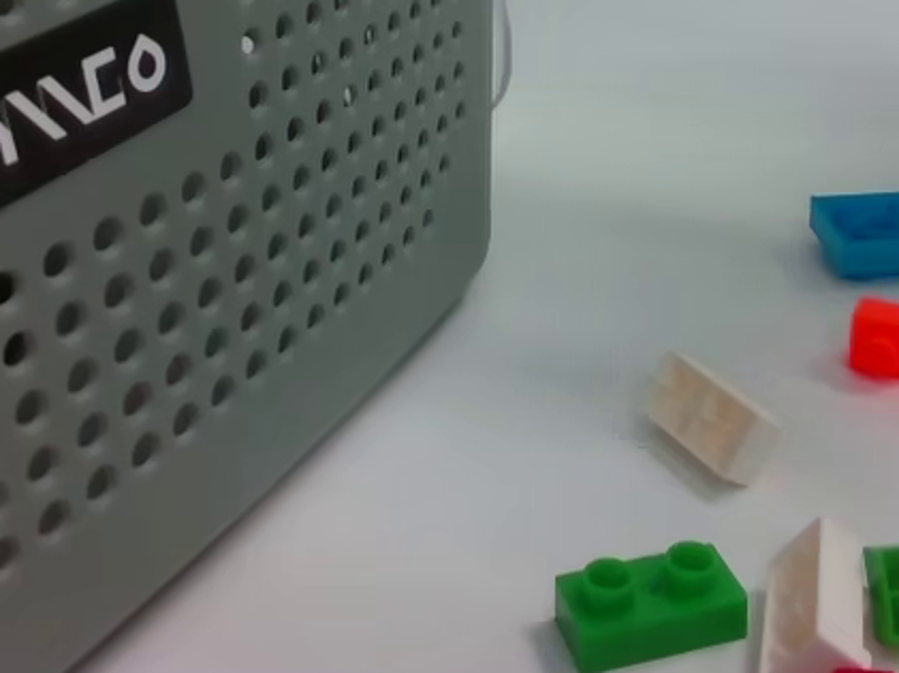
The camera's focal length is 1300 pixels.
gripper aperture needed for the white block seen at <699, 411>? 1.6 cm.
